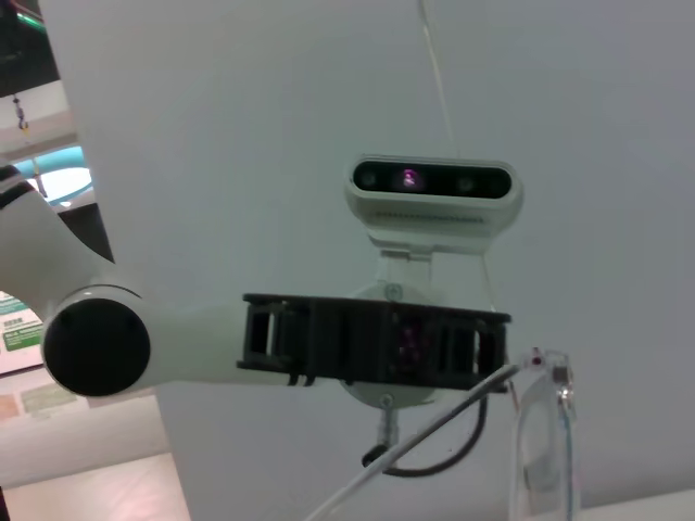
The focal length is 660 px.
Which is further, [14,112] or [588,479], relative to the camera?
[14,112]

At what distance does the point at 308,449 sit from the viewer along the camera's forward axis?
0.700 meters

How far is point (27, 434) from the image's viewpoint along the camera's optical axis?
3301 mm

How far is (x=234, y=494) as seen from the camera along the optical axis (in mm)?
710

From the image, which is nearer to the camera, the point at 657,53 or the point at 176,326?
the point at 176,326

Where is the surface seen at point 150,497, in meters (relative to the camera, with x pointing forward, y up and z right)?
(2.788, -0.991, -0.859)

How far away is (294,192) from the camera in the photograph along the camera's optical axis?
67.0 centimetres

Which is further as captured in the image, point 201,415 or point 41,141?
point 41,141

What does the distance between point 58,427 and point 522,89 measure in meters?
3.287

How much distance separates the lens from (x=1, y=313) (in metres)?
4.551

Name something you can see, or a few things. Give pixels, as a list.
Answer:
- clear lens (540, 435)

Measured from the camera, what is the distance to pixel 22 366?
14.788 feet

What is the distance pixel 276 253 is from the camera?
68.2cm

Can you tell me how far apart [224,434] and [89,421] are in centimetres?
288.6

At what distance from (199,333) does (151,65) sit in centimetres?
37.5

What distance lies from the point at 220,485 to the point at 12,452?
10.329 feet

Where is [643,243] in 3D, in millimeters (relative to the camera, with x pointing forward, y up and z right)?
(657, 18, 286)

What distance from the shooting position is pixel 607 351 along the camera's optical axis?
2.235 feet
